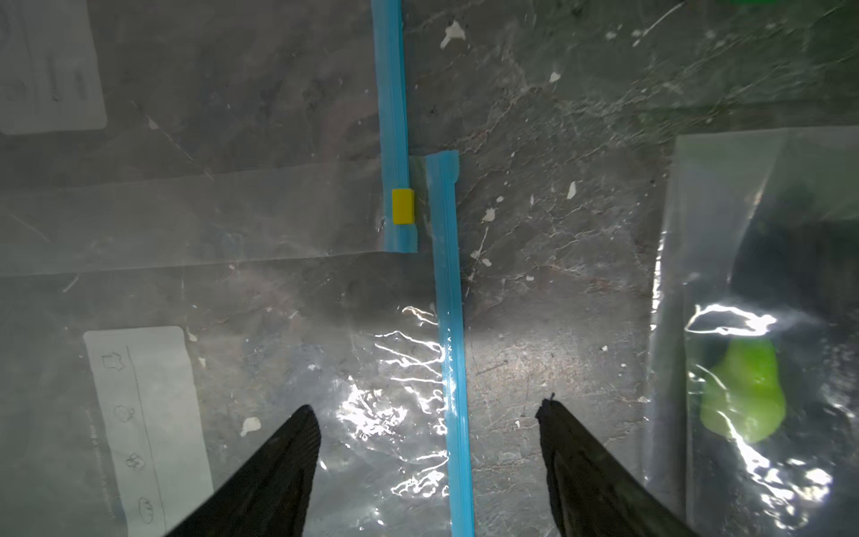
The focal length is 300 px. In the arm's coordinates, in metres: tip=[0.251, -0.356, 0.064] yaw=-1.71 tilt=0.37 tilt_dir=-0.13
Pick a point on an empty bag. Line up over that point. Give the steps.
Empty bag: at (278, 335)
Where the gripper would land: (428, 360)
Gap right in the picture: about -0.072 m
Gap up in the picture: about 0.012 m
Picture right, in the arm's axes = (cos(yaw), sin(yaw)) = (cos(-1.71), sin(-1.71)) = (-0.139, -0.990)
Picture up, in the arm's axes = (-sin(yaw), cos(yaw)) = (0.990, -0.139)
Move = gap right * picture right + gap up * picture up = -0.072 * (-0.139, -0.990) + 0.012 * (0.990, -0.139) = (0.022, 0.070) m
New position = tip + move = (0.251, -0.356) + (0.022, 0.070) = (0.273, -0.286) m
Length of the move = sqrt(0.022^2 + 0.070^2) = 0.073 m
Already lined up (within 0.02 m)? 0.073 >= 0.02, so no
